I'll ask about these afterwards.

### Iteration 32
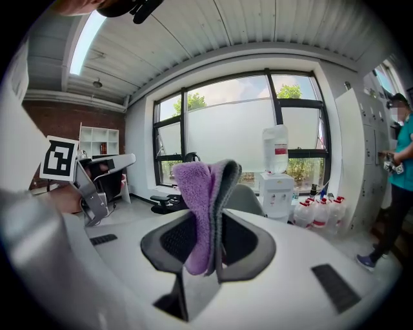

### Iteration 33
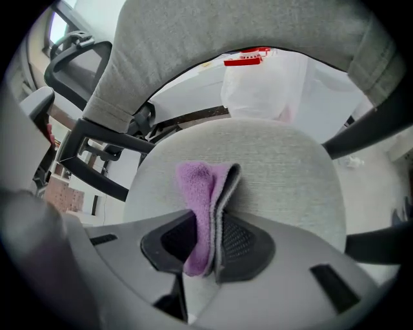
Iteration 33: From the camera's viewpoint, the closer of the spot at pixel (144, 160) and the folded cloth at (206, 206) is the folded cloth at (206, 206).
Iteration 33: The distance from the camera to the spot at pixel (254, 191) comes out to 0.11 m.
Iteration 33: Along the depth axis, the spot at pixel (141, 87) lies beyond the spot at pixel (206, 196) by 0.07 m.
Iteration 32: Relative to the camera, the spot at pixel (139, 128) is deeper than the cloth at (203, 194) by 1.94 m.
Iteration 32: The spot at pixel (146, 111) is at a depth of 1.94 m.
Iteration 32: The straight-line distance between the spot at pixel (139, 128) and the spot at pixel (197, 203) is 2.73 m.
